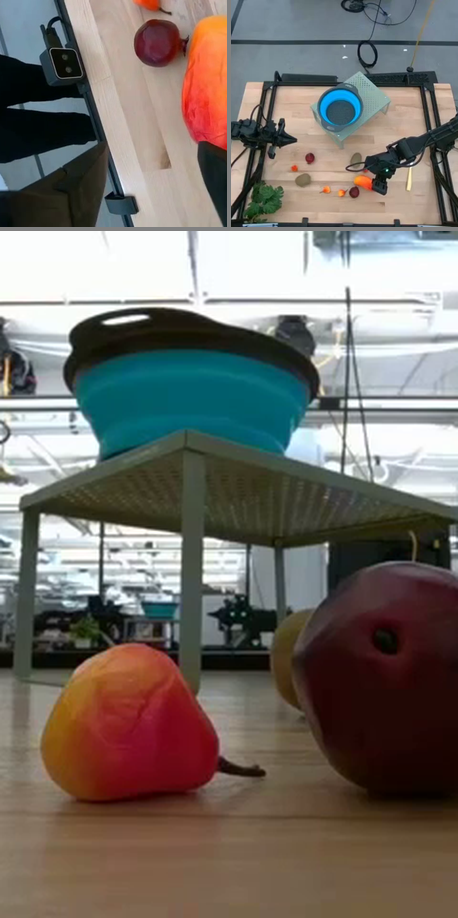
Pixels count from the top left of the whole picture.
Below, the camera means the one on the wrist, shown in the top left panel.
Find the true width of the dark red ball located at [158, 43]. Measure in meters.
0.046 meters.
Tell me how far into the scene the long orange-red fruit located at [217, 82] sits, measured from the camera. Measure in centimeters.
16.0 centimeters.
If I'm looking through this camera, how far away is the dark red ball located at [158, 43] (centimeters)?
19.1 centimeters.
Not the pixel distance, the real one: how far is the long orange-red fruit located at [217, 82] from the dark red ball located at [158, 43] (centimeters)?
6.7 centimeters.
